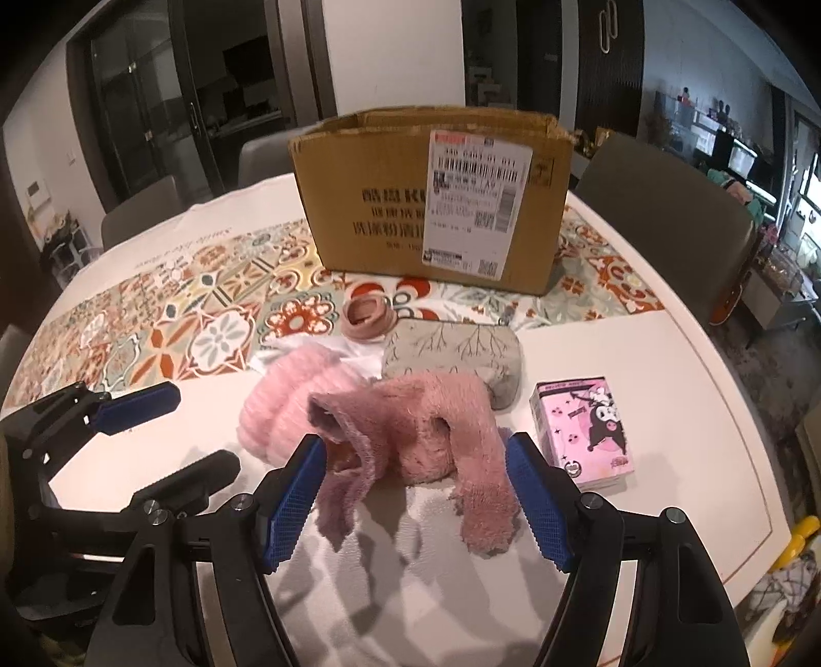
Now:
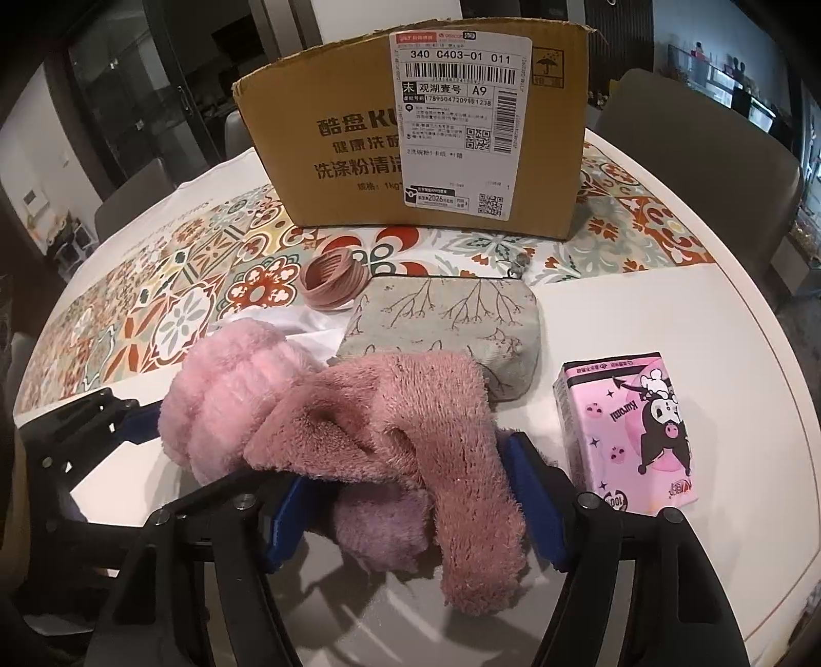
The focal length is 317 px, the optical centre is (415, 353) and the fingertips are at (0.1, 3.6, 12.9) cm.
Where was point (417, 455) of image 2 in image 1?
[451, 434]
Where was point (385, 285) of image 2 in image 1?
[409, 325]
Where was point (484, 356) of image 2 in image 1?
[485, 377]
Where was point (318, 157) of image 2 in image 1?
[358, 217]
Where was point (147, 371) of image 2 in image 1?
[185, 379]
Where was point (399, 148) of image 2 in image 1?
[424, 219]
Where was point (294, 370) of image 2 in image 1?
[354, 383]
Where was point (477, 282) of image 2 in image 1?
[476, 327]
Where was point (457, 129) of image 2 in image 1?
[470, 211]
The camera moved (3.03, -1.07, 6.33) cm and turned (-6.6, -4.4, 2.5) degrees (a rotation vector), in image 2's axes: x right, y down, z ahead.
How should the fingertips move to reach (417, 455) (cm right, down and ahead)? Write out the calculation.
Same point in image 1: (451, 434)
Lens distortion: small
With the camera's turn undone = (451, 434) rotated by (6.6, 4.4, -2.5) degrees = (478, 395)
Parallax in x = 478 - 417 = 61 px
Pixels from centre = 478 - 415 = 63 px
Depth = (focal length · move right - pixels from centre · move ahead) / parallax = (317 · 3.03 - 63 · 6.33) / 61 = (960.51 - 398.79) / 61 = 561.72 / 61 = 9.2 cm
Right of the camera = (x - centre x) · depth / focal length = (417 - 415) · 9.2 / 317 = 0.1 cm
Down from the camera = (y - centre y) · depth / focal length = (455 - 353) · 9.2 / 317 = 3.0 cm
Offset = (right, down, depth) - fingertips = (0.1, 3.0, 9.2) - (0.1, 3.6, 12.9) = (0.0, -0.6, -3.7) cm
Between the fingers? maybe
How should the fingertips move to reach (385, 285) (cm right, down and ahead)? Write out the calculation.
Same point in image 1: (409, 325)
Lens distortion: small
With the camera's turn undone = (409, 325) rotated by (6.6, 4.4, -2.5) degrees = (431, 287)
Parallax in x = 431 - 385 = 46 px
Pixels from centre = 431 - 415 = 16 px
Depth = (focal length · move right - pixels from centre · move ahead) / parallax = (317 · 3.03 - 16 · 6.33) / 46 = (960.51 - 101.28) / 46 = 859.23 / 46 = 18.7 cm
Right of the camera = (x - centre x) · depth / focal length = (385 - 415) · 18.7 / 317 = -1.8 cm
Down from the camera = (y - centre y) · depth / focal length = (285 - 353) · 18.7 / 317 = -4.0 cm
Offset = (right, down, depth) - fingertips = (-1.8, -4.0, 18.7) - (0.1, 3.6, 12.9) = (-1.9, -7.6, 5.8) cm
Between the fingers? no
